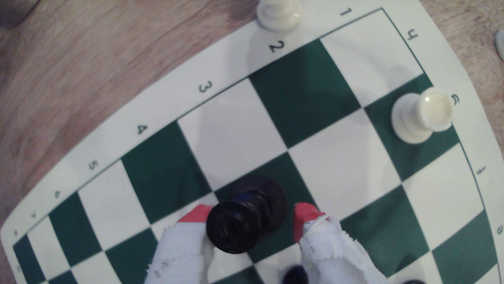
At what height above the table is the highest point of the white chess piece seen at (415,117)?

3.5 cm

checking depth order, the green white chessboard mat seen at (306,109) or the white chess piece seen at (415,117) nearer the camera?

the white chess piece

